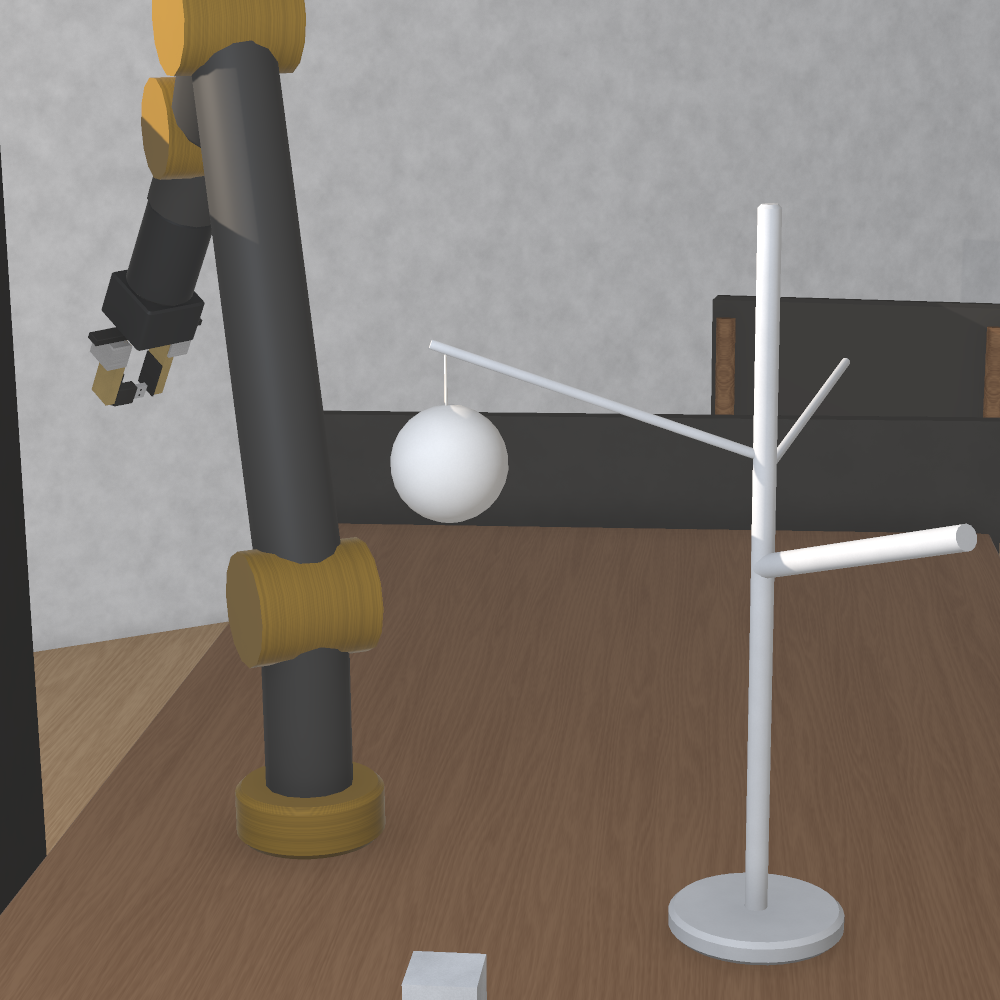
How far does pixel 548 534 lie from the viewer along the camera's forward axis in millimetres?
2123

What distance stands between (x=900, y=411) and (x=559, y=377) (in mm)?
1759

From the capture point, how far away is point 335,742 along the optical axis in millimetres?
1341

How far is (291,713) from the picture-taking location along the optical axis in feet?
4.361

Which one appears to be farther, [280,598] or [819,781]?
[819,781]

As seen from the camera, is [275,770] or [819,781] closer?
[275,770]

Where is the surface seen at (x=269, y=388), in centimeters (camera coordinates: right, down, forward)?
(-14.4, -7.0, 131.6)

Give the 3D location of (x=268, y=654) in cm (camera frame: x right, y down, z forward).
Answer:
(-14.4, 9.6, 130.6)

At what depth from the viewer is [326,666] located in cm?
132.5

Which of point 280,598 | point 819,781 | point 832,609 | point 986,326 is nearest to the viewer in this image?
point 280,598

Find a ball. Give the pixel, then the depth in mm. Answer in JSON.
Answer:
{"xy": [449, 463], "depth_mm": 1125}

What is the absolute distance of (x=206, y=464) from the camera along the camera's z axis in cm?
431.6

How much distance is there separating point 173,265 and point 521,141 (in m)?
2.998

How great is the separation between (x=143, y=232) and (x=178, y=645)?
273.8 centimetres

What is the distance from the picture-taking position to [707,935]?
1190 millimetres

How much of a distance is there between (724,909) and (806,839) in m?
0.152

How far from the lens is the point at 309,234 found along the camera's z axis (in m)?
4.321

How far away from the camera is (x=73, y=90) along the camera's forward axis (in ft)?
13.215
